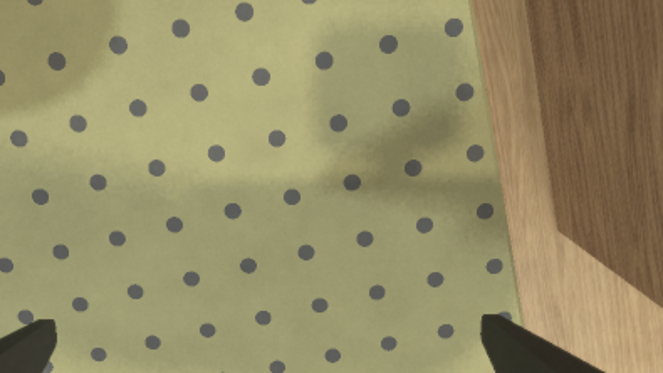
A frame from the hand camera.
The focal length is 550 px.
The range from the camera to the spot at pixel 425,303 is 23 cm.
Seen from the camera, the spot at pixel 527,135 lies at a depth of 95 cm.
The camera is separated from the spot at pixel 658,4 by 60 cm.
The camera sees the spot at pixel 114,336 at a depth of 22 cm.
